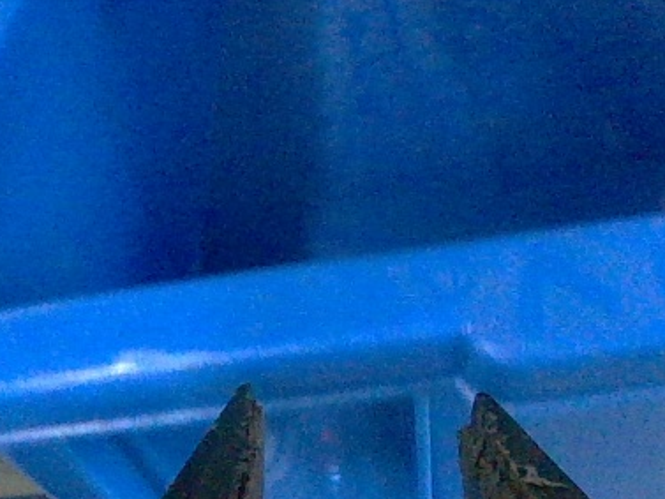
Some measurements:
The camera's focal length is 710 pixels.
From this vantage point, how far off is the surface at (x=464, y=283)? 0.111 meters.
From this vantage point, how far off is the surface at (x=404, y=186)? 0.377 meters.
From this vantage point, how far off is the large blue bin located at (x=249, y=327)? 0.110 meters.
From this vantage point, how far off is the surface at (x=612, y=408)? 0.131 meters.
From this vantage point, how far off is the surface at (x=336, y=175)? 0.387 meters.
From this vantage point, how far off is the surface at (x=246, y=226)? 0.367 meters.
